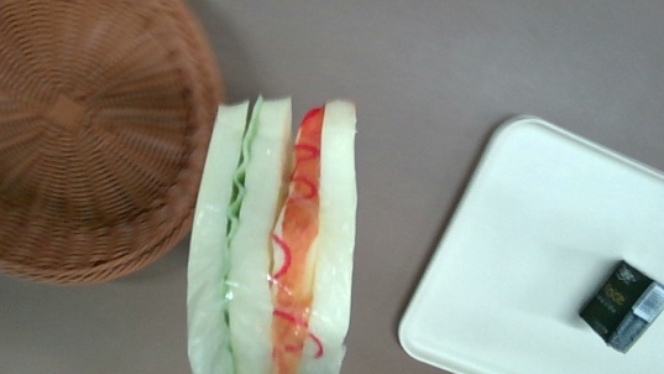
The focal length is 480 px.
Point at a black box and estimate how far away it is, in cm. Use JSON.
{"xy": [626, 305], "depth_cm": 44.8}
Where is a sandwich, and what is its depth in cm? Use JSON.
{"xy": [271, 249], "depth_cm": 12.3}
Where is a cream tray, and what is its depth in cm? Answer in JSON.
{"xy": [524, 273], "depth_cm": 47.8}
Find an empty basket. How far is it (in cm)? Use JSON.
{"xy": [56, 99], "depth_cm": 42.9}
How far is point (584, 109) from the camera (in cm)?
44.5
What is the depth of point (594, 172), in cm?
45.6
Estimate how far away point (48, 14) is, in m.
0.407
